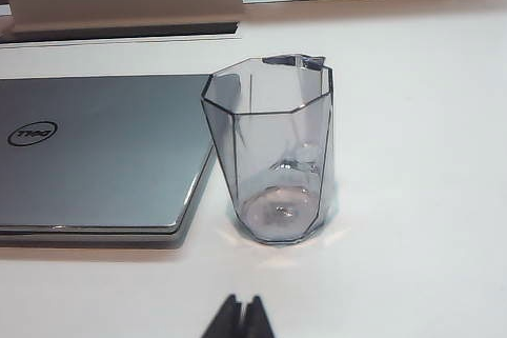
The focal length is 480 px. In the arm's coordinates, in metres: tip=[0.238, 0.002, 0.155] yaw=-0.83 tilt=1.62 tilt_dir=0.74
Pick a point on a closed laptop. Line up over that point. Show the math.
Closed laptop: at (75, 154)
Where the gripper would land: below the image
Gap right in the image: about -0.178 m
Gap up in the image: about 0.259 m
Image right, in the arm's axes = (cos(yaw), sin(yaw)) = (cos(-0.83), sin(-0.83)) = (0.675, -0.738)
Image up, in the arm's axes = (-sin(yaw), cos(yaw)) = (0.738, 0.675)
Move = gap right * image right + gap up * image up = -0.178 * (0.675, -0.738) + 0.259 * (0.738, 0.675) = (0.071, 0.306) m
Target = tip + move = (0.238, 0.002) + (0.071, 0.306) = (0.309, 0.308) m
Distance to move = sqrt(0.071^2 + 0.306^2) = 0.314 m
Lined up before the move (within 0.02 m)? 0.314 >= 0.02, so no
